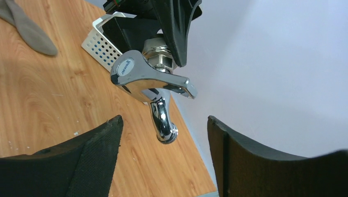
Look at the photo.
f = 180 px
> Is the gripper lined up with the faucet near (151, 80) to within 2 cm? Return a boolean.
False
